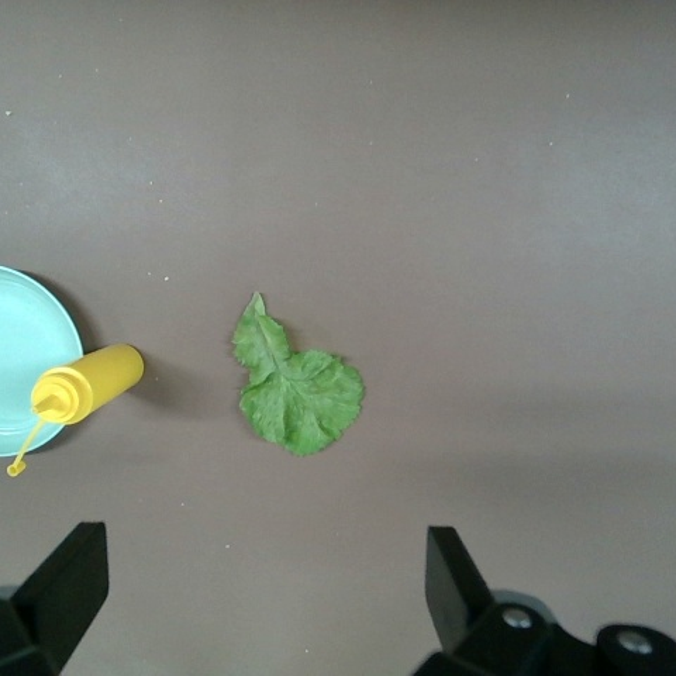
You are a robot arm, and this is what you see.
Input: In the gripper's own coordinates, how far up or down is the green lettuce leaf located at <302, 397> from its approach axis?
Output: 4.4 centimetres down.
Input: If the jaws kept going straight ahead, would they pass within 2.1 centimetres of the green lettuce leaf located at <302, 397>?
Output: No.
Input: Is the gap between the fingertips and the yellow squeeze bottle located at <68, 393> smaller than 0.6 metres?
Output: Yes.
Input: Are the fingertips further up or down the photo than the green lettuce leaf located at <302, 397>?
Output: Down.
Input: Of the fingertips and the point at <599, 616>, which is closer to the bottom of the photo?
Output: The point at <599, 616>.
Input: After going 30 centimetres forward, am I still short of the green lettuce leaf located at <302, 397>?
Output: Yes.
